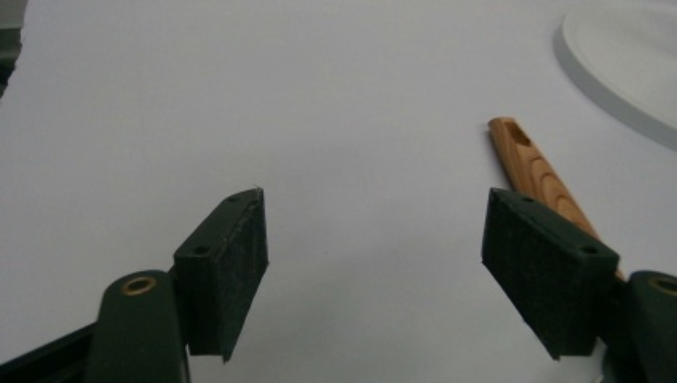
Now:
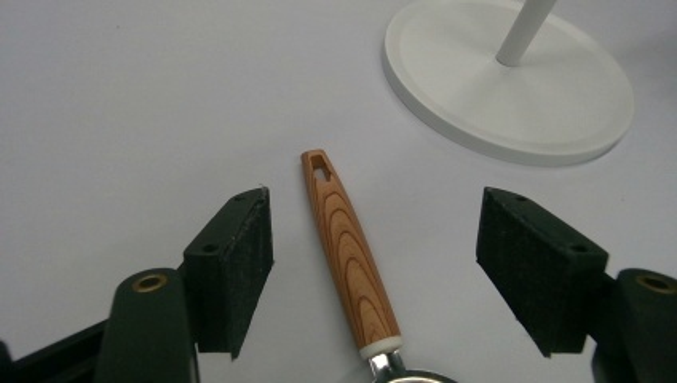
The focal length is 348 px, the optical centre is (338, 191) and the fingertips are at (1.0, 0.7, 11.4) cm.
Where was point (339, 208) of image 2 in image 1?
[548, 173]
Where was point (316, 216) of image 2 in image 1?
[520, 177]
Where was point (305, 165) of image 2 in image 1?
[497, 130]
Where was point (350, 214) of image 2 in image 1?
[560, 181]
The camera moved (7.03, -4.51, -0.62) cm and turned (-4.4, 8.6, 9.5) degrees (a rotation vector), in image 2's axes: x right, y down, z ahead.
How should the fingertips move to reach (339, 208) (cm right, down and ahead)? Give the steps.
Match in image 1: (548, 173)
Lens distortion: small
With the camera's turn undone = (548, 173) rotated by (4.4, -8.6, -9.5) degrees = (477, 120)
Parallax in x = 477 - 339 = 138 px
Pixels from centre = 477 - 338 = 139 px
Depth = (focal length * move right - pixels from centre * move ahead) / parallax = (348 * 7.03 - 139 * (-0.62)) / 138 = (2446.44 - (-86.18)) / 138 = 2532.62 / 138 = 18.4 cm
Right of the camera = (x - centre x) * depth / focal length = (339 - 338) * 18.4 / 348 = 0.1 cm
Down from the camera = (y - centre y) * depth / focal length = (208 - 191) * 18.4 / 348 = 0.9 cm
From the fingertips = (right, down, depth) - fingertips = (0.1, 0.9, 18.4) - (1.0, 0.7, 11.4) = (-0.9, 0.2, 7.0) cm
If I closed now, would that point be between the fingertips? no
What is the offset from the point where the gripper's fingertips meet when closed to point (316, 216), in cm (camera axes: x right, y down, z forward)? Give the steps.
Match in image 1: (520, 177)
Lens distortion: small
With the camera's turn undone = (520, 177) rotated by (4.4, -8.6, -9.5) degrees = (453, 128)
Parallax in x = 453 - 316 = 137 px
Pixels from centre = 453 - 338 = 115 px
Depth = (focal length * move right - pixels from centre * move ahead) / parallax = (348 * 7.03 - 115 * (-0.62)) / 137 = (2446.44 - (-71.3)) / 137 = 2517.74 / 137 = 18.4 cm
Right of the camera = (x - centre x) * depth / focal length = (316 - 338) * 18.4 / 348 = -1.2 cm
Down from the camera = (y - centre y) * depth / focal length = (216 - 191) * 18.4 / 348 = 1.3 cm
From the fingertips = (right, down, depth) - fingertips = (-1.2, 1.3, 18.4) - (1.0, 0.7, 11.4) = (-2.2, 0.6, 7.0) cm
If I closed now, would that point be between the fingertips? no
